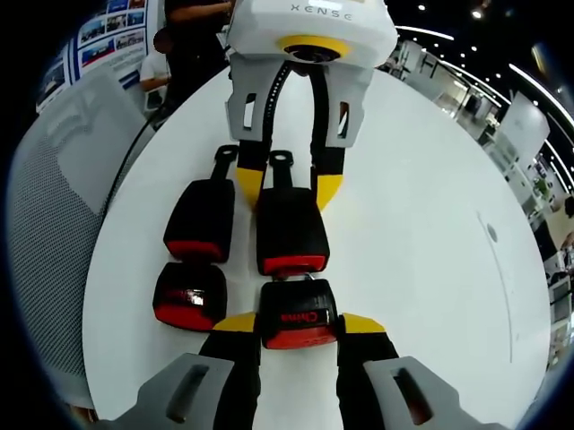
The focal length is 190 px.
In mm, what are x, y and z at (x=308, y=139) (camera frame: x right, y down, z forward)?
(23, -125, 264)

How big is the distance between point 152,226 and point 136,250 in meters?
0.032

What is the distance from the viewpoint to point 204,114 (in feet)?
0.954

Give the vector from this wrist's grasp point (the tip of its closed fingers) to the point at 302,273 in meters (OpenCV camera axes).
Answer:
(0.003, -0.022, 0.021)

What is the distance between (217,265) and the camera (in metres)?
0.149

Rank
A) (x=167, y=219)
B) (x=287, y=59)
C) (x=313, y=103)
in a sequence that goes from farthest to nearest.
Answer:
(x=313, y=103)
(x=167, y=219)
(x=287, y=59)

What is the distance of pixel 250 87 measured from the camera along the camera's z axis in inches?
3.80

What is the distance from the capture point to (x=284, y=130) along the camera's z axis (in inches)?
10.70

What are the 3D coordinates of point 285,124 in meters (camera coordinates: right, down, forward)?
(-0.013, -0.160, 0.282)

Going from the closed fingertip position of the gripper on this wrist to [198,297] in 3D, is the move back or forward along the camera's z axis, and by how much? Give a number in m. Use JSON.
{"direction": "back", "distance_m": 0.020}

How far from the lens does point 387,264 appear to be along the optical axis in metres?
0.168

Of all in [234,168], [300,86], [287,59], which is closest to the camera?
[287,59]

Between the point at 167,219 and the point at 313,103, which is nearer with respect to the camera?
the point at 167,219

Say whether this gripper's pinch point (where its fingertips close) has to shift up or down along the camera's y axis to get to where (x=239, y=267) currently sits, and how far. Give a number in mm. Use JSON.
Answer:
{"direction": "up", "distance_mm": 25}

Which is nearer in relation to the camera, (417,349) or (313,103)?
(417,349)

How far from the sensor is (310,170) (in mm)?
161

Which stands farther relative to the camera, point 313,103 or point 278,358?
point 313,103

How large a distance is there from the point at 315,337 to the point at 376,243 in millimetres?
115

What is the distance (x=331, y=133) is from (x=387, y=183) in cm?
14.6

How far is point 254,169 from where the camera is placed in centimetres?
14.2

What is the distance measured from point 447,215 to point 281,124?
0.302 m

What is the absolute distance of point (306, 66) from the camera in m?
0.098

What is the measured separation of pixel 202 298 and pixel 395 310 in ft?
0.525

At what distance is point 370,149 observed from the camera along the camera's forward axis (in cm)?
27.5

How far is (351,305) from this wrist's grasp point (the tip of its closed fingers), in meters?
0.048

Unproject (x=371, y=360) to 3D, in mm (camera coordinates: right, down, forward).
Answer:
(32, 56, 58)

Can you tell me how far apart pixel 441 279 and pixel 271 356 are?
196mm
